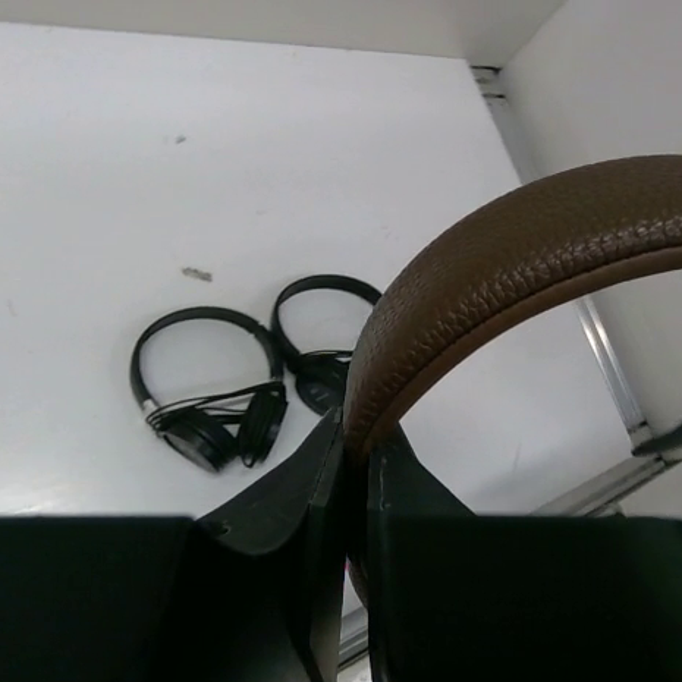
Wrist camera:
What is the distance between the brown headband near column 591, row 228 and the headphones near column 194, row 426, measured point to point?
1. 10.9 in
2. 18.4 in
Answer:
2
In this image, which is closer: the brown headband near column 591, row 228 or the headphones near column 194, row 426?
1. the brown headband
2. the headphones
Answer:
1
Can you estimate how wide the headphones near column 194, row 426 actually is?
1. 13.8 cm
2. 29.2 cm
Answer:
1
